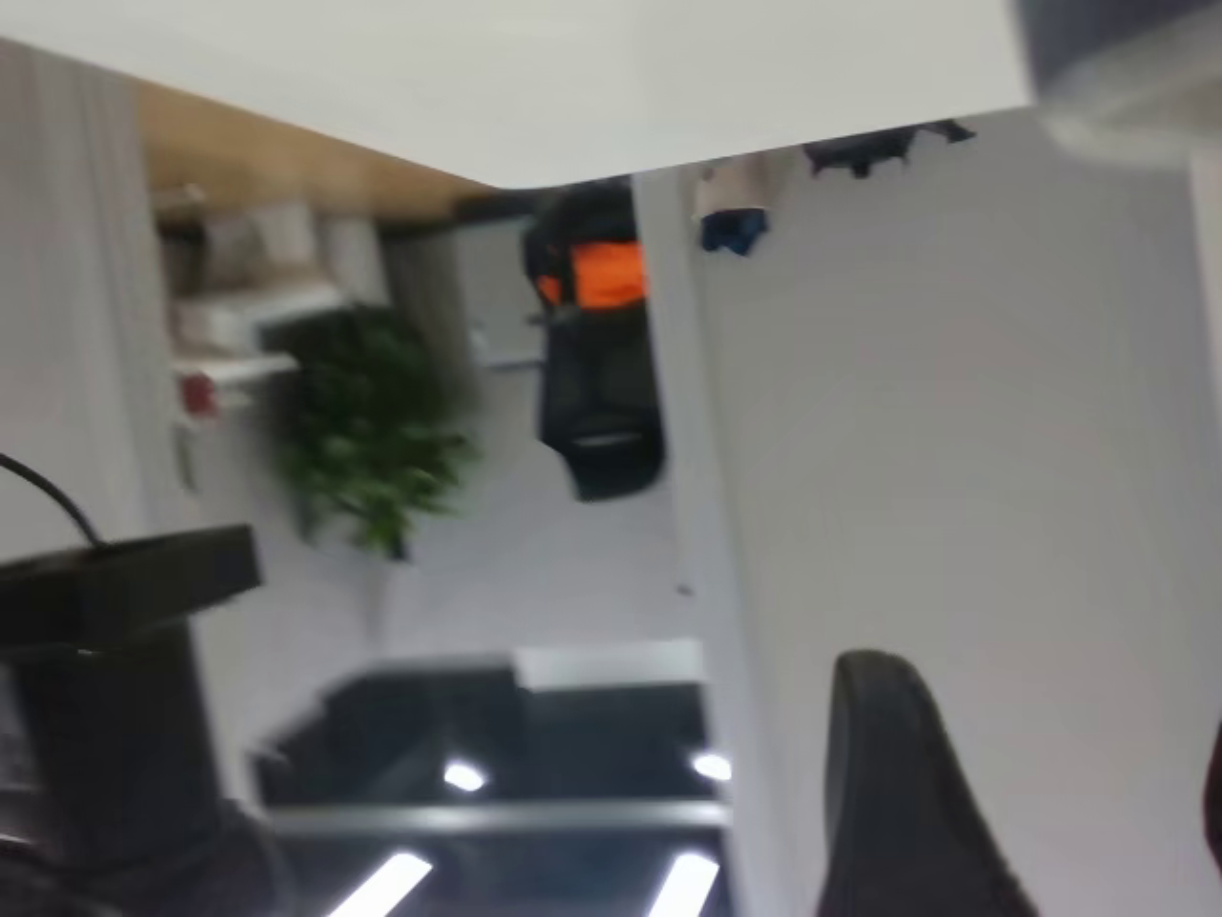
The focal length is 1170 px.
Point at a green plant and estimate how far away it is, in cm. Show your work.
Pixel: (371, 453)
Edges: (284, 460), (454, 409)
Apparent size = √((454 - 284)² + (460 - 409)²) = 177 px
Actual size ≈ 71.1 cm
Depth = focal length × actual size / apparent size = 1170 × 71.1 / 177 = 470.0 cm
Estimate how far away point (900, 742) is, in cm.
10.3
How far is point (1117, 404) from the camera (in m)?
1.318
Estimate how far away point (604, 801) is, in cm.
436.1
